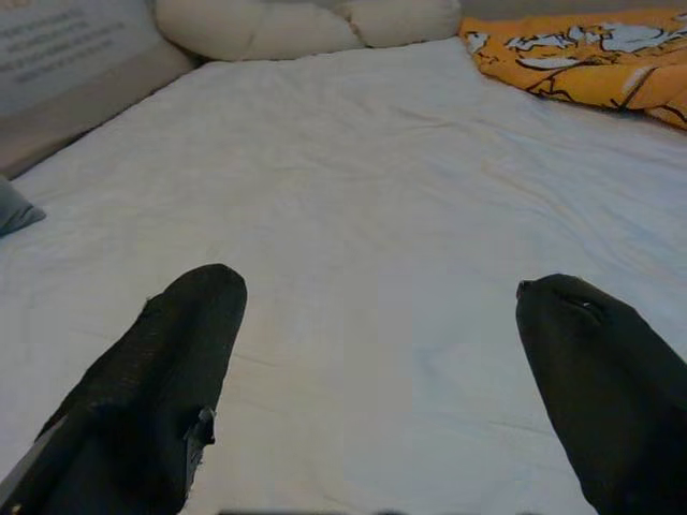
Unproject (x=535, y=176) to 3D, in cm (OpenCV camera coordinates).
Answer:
(21.4, -9.5, 50.2)

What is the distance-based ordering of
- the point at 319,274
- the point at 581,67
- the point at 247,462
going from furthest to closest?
the point at 581,67, the point at 319,274, the point at 247,462

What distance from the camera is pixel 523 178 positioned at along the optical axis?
501 millimetres

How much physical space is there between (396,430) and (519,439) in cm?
7.3

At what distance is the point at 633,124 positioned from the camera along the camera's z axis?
0.57 metres

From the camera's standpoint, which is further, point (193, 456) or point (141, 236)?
point (141, 236)

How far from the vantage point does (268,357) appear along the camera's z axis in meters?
0.33

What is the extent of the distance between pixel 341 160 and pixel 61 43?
2.010ft

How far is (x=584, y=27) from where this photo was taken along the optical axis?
94.8cm

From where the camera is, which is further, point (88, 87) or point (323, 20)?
point (323, 20)

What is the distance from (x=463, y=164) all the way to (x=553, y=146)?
0.12 metres

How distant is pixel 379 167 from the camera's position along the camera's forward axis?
0.56m

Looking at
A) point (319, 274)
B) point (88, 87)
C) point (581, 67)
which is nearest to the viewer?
point (319, 274)

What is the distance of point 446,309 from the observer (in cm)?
35.2

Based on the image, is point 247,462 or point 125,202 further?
point 125,202

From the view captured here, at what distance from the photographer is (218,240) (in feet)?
1.54

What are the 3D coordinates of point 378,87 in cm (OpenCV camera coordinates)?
(5.8, -32.3, 82.4)

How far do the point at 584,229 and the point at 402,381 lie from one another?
0.801 feet

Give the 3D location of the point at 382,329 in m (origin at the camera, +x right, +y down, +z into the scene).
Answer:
(0.027, 0.055, 0.343)

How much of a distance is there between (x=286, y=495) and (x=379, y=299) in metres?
0.17

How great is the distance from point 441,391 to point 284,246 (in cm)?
22.4

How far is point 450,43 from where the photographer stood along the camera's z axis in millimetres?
1011

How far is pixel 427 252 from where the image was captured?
413 millimetres
